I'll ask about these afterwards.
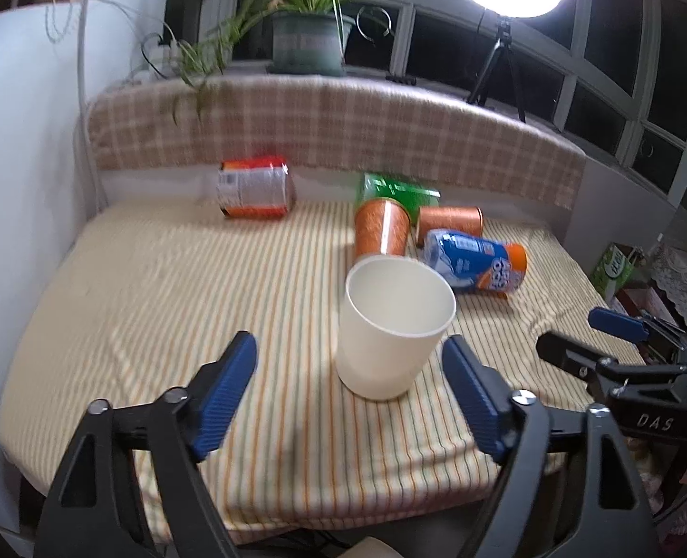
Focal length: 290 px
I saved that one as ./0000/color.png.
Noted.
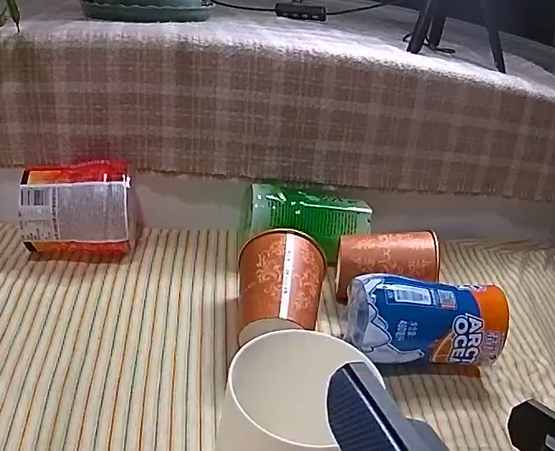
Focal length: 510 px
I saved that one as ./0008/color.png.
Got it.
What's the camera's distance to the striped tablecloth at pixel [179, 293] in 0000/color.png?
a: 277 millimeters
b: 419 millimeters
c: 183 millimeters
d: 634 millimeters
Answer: a
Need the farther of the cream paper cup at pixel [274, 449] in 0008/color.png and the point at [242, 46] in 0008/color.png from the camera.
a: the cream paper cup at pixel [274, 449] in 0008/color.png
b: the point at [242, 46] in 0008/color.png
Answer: b
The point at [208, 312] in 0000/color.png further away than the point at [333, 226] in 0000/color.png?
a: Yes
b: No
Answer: b
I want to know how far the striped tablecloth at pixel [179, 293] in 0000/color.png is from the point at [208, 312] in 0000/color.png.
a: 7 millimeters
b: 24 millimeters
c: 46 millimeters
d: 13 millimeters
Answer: c
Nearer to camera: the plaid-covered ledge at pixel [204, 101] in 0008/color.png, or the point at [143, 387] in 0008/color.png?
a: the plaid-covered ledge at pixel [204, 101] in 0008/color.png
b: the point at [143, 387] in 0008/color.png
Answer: b
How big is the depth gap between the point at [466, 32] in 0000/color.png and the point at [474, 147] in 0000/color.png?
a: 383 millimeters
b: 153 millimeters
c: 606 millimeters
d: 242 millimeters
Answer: a
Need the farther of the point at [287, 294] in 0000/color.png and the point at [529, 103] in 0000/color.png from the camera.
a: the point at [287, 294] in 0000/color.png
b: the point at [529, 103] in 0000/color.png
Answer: b
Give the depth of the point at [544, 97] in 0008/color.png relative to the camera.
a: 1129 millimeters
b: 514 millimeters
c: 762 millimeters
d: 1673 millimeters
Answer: b
